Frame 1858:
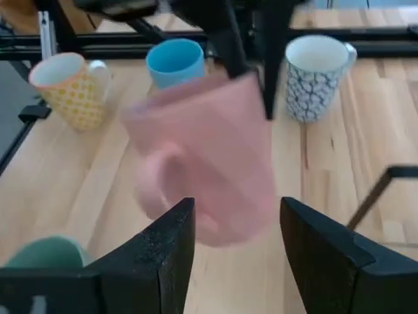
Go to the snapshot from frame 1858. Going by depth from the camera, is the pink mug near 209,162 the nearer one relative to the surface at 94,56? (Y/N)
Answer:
Y
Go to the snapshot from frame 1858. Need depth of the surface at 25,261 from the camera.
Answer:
27.7cm
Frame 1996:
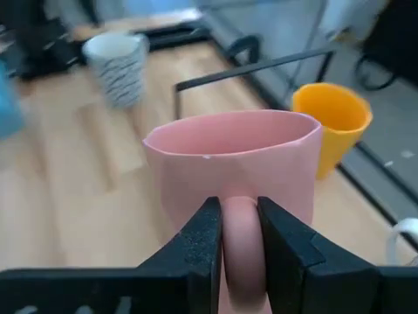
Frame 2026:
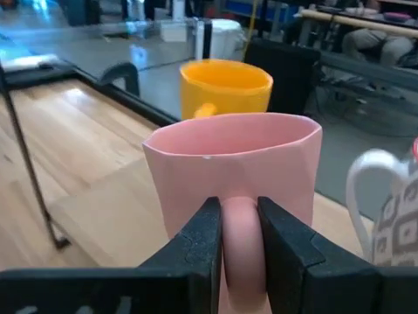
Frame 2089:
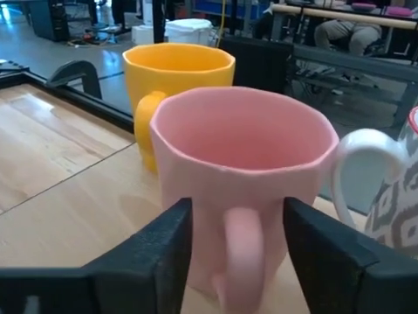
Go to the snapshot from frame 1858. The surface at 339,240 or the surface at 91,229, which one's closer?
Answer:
the surface at 339,240
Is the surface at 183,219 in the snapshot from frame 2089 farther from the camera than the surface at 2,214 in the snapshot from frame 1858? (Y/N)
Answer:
N
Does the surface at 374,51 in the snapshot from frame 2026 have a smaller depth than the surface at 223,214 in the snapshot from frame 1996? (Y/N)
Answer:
N
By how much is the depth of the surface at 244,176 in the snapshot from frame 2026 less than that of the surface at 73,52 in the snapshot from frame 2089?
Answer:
365.9cm
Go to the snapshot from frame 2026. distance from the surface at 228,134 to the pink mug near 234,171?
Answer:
7.6cm
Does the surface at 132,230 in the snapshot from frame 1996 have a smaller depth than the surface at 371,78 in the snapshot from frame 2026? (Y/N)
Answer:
Y
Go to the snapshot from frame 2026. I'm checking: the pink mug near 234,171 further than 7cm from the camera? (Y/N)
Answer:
Y
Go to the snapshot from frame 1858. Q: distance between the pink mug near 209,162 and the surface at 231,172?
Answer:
1.5cm
